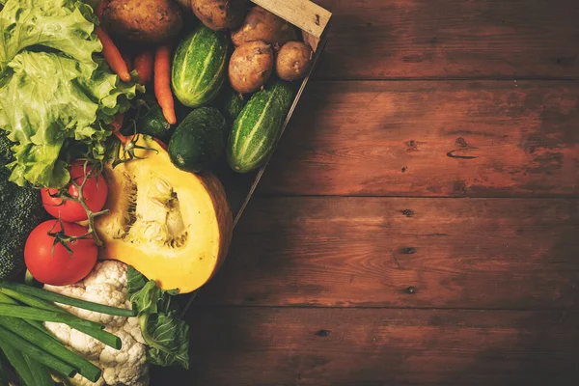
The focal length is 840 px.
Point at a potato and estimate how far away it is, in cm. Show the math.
Location: (263, 28)
Edge pixels: (233, 31), (296, 32)
Apparent span = √((296 − 233)² + (32 − 31)²) = 63 px
Actual span ≈ 6.3 cm
Depth = focal length × actual span / apparent span = 840 × 6.3 / 63 = 84.0 cm
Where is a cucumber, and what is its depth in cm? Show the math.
Location: (259, 126)
Edge pixels: (234, 170), (284, 82)
Apparent span = √((284 − 234)² + (170 − 82)²) = 101 px
Actual span ≈ 10.0 cm
Depth = focal length × actual span / apparent span = 840 × 10.0 / 101 = 83.2 cm
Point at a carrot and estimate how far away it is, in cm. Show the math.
Location: (164, 82)
Edge pixels: (160, 45), (169, 123)
Apparent span = √((169 − 160)² + (123 − 45)²) = 79 px
Actual span ≈ 7.8 cm
Depth = focal length × actual span / apparent span = 840 × 7.8 / 79 = 82.9 cm
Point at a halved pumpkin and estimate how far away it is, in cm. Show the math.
Location: (165, 219)
Edge pixels: (121, 163), (209, 277)
Apparent span = √((209 − 121)² + (277 − 163)²) = 144 px
Actual span ≈ 14.2 cm
Depth = focal length × actual span / apparent span = 840 × 14.2 / 144 = 82.8 cm
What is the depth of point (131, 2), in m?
0.813
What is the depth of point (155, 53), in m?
0.855
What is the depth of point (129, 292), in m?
0.841
